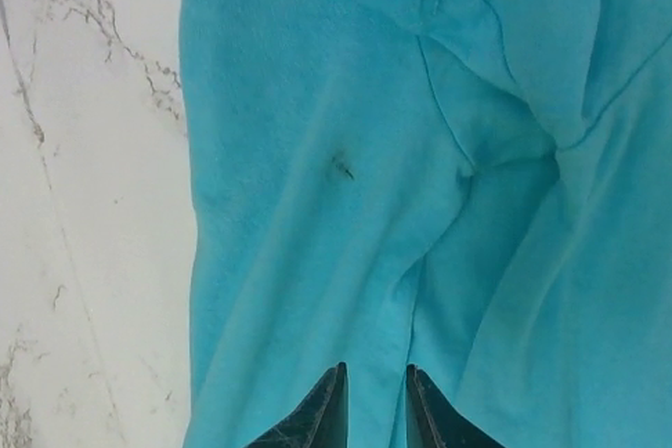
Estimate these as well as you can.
**Question:** The gripper must shift which way to line up with the turquoise cloth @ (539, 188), left or right?
A: left B: right
**Answer:** B: right

**Question:** How far is it, along the gripper's heading, from the fingertips to the turquoise cloth?
A: 0.027 meters B: 0.013 meters C: 0.007 meters D: 0.054 meters
**Answer:** D: 0.054 meters

